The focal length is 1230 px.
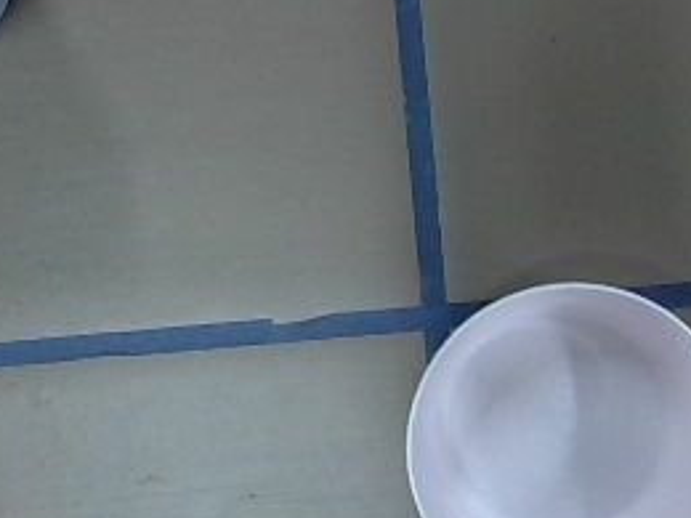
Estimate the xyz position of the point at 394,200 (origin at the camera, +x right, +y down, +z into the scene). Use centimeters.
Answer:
(1.9, -2.3, 48.0)

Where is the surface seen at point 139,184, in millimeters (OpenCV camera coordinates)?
(-80, -29, 483)

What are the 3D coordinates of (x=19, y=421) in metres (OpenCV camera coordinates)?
(-0.129, 0.064, 0.491)

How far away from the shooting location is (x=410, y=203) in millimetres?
479

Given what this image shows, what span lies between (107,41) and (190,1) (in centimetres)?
3.6

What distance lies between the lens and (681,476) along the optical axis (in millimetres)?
461

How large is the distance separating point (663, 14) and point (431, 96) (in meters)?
0.094

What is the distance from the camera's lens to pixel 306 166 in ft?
1.575

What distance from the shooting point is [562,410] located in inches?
18.93

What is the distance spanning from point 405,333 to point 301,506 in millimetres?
80

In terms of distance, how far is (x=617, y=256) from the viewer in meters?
0.478

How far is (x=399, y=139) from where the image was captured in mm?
478

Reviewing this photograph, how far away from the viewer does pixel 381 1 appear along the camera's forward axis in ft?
1.556

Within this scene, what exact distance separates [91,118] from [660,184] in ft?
0.729

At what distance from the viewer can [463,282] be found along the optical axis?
1.577ft

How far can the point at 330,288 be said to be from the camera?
1.585 feet

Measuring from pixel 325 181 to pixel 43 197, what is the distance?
11.1 cm
